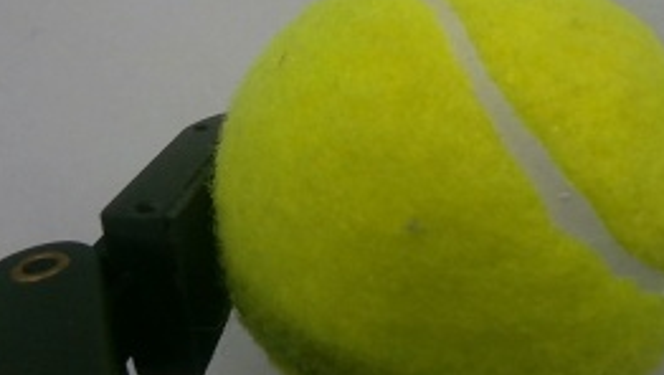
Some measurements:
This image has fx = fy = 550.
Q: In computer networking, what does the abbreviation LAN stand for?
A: Local area network
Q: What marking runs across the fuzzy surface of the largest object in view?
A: A curved, pale grey seam runs across it.
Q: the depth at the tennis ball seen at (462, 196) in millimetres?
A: Around 57 mm
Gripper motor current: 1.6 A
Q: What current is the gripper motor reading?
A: The gripper motor current reads 1.6 A.
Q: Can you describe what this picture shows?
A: A close-up of a bright yellow-green tennis ball beside a dark gripper part, against a plain pale grey background.
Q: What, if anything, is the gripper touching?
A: The dark gripper part on the left appears to be touching a tennis ball.
